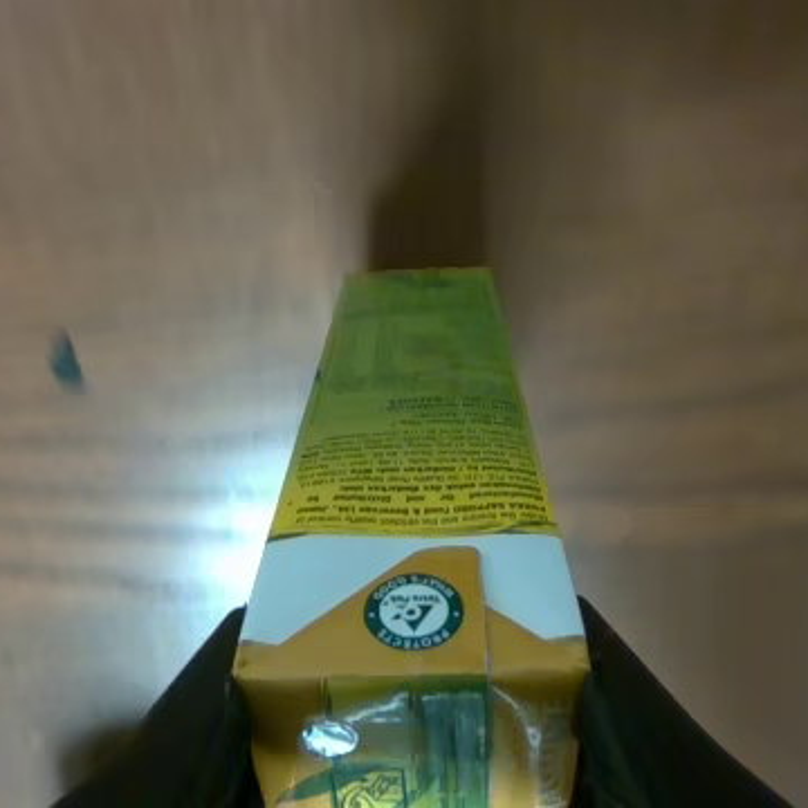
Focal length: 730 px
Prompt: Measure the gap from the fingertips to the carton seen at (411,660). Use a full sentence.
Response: The distance from the fingertips to the carton seen at (411,660) is 0.024 m.

